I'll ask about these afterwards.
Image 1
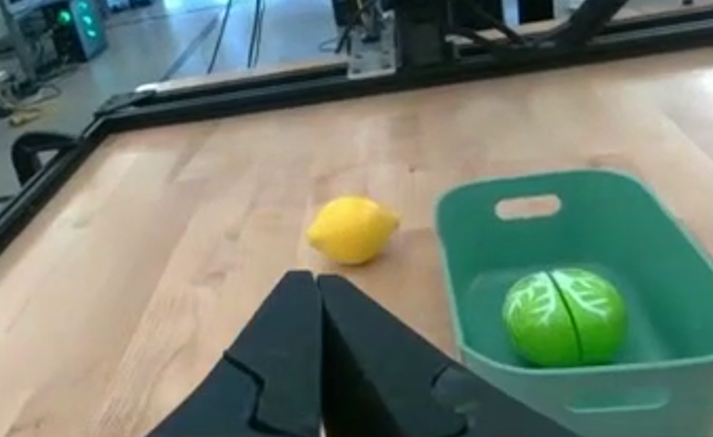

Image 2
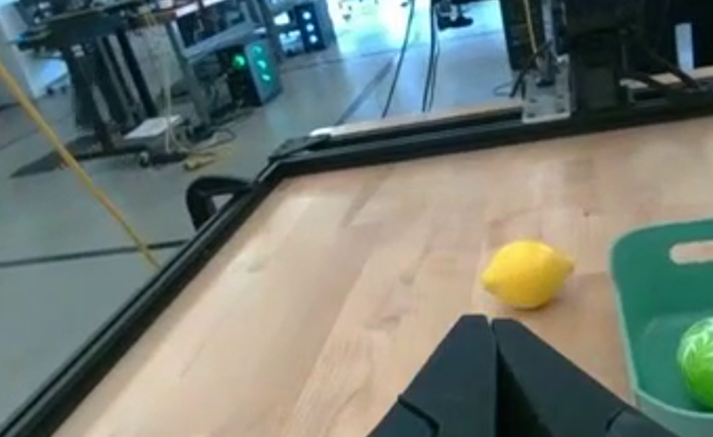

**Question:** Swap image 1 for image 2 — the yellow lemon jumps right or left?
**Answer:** Right

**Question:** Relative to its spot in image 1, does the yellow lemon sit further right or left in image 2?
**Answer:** Right

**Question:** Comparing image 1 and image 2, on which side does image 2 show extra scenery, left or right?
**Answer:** Left

